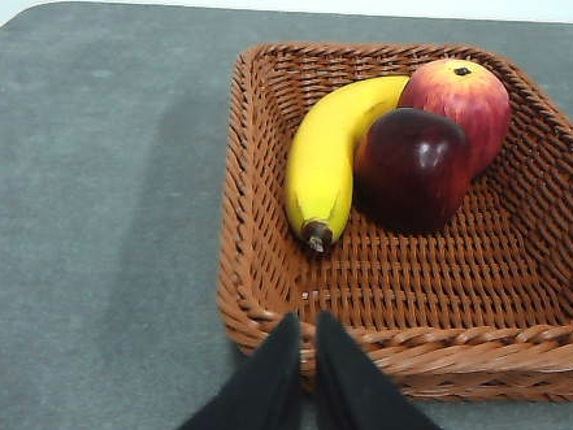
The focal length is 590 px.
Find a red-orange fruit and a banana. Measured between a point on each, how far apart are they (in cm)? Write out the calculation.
Red-orange fruit: at (461, 103), depth ≈ 33.9 cm
Banana: at (328, 153), depth ≈ 32.1 cm
Difference across the image ≈ 8.3 cm
Depth difference = 33.9 − 32.1 = 1.8 cm
Total distance = √(difference across the image² + depth difference²) = √(8.3² + 1.8²) = 8.5 cm
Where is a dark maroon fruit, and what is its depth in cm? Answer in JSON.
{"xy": [412, 169], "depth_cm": 30.0}
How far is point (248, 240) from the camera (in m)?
0.231
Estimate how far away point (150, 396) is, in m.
0.243
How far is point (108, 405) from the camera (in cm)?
23.8
